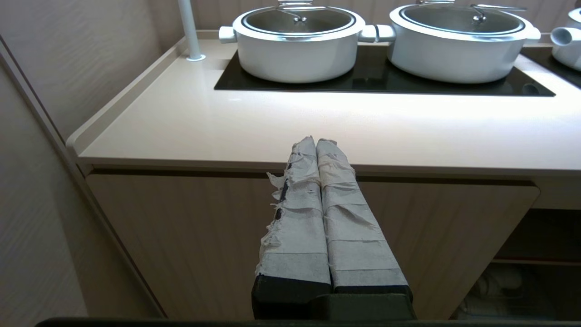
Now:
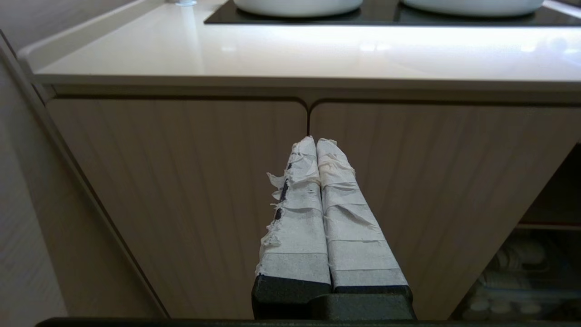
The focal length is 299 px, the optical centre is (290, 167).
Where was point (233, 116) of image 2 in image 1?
[242, 189]
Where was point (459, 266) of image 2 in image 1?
[438, 300]
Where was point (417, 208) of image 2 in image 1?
[399, 256]
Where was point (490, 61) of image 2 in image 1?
[458, 141]
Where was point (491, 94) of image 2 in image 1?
[456, 174]
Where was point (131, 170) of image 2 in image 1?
[154, 226]
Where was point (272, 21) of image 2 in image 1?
[274, 85]
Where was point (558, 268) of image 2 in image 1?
[533, 295]
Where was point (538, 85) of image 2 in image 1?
[492, 169]
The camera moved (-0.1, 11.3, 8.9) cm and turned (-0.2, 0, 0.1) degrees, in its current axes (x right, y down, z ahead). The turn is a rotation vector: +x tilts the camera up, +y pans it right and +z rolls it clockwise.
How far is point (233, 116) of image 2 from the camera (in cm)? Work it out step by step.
Match in image 1: (242, 189)
Lens distortion: small
Without the rotation = (242, 189) rotated by (0.2, 0, -0.1) degrees = (242, 188)
Disparity in y = 188 − 116 = 72 px
Pixels from centre = 188 − 167 = 21 px
Depth = (focal length × move down − pixels from centre × move ahead) / disparity = (299 × 11.3 − 21 × 8.9) / 72 = (3378.7 − 186.9) / 72 = 3191.8 / 72 = 44.3 cm
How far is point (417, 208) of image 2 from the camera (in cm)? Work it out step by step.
Match in image 1: (399, 256)
Lens distortion: small
Without the rotation = (399, 256) rotated by (0.2, 0, -0.1) degrees = (399, 255)
Disparity in y = 255 − 208 = 47 px
Pixels from centre = 255 − 167 = 88 px
Depth = (focal length × move down − pixels from centre × move ahead) / disparity = (299 × 11.3 − 88 × 8.9) / 47 = (3378.7 − 783.2) / 47 = 2595.5 / 47 = 55.2 cm
